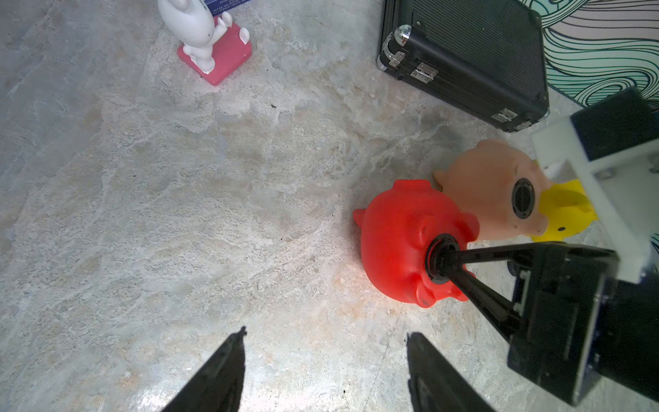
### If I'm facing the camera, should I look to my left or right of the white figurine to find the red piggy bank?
left

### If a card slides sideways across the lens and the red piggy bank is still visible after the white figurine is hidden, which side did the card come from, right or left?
left

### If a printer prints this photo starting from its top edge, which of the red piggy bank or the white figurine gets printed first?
the white figurine

